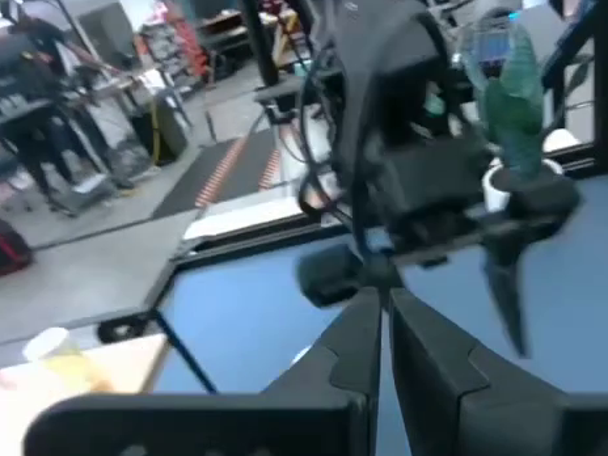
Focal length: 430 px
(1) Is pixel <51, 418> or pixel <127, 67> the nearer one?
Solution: Pixel <51, 418>.
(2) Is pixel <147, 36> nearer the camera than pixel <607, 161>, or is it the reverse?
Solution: Pixel <607, 161>.
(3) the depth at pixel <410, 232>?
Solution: ~10 inches.
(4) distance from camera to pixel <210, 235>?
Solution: ~33 inches.
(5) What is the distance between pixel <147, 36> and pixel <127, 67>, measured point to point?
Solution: ~14 inches.
